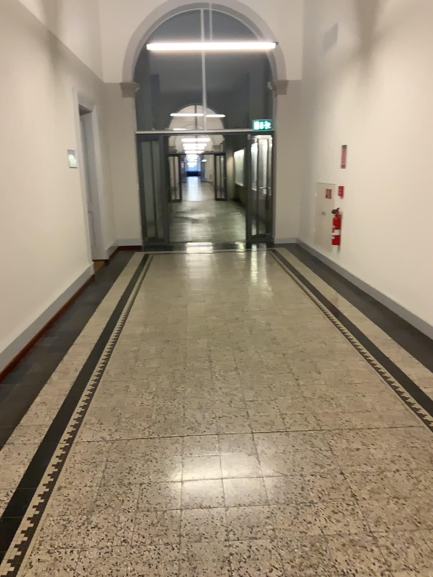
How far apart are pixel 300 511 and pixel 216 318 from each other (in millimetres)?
2799

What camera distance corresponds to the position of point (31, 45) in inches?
178

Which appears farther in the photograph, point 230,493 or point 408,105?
point 408,105

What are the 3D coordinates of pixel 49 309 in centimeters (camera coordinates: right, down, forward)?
(-168, 27, 486)

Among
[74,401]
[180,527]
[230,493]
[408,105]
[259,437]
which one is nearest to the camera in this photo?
[180,527]

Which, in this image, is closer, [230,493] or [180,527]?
[180,527]

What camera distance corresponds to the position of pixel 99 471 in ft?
8.00

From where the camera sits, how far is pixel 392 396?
3172 millimetres

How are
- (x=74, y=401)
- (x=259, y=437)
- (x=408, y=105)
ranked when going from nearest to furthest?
(x=259, y=437), (x=74, y=401), (x=408, y=105)

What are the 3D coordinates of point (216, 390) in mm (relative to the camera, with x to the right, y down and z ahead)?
(6, 744, 3318)

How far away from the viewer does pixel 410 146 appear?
4.46 meters

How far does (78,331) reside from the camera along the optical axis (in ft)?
14.8

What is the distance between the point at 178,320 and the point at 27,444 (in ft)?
7.42

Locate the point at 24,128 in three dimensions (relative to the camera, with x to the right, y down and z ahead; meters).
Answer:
(-1.71, -1.38, 4.30)

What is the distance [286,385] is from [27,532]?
6.19 feet

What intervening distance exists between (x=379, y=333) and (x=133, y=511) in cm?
290

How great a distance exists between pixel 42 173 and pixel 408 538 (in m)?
4.35

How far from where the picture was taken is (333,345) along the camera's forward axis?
13.5 ft

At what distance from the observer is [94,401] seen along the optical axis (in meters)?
3.19

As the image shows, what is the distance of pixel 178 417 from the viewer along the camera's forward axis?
2963mm

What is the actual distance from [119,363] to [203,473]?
1597mm

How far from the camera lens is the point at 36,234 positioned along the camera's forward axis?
4555 millimetres

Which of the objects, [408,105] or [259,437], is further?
[408,105]
